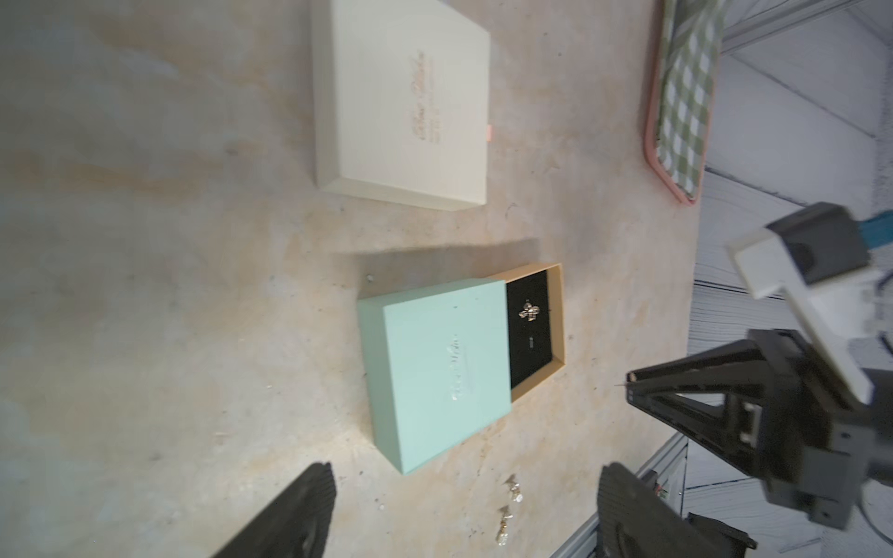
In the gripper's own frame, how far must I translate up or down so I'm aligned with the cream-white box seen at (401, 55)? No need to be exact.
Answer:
Move 0.12 m up.
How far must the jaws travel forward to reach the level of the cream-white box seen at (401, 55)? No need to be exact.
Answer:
0.12 m ahead.
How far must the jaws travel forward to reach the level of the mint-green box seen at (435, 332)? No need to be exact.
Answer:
0.09 m ahead.
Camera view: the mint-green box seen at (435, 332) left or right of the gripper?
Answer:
Left.
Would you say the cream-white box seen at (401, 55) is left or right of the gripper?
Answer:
Left, I think.
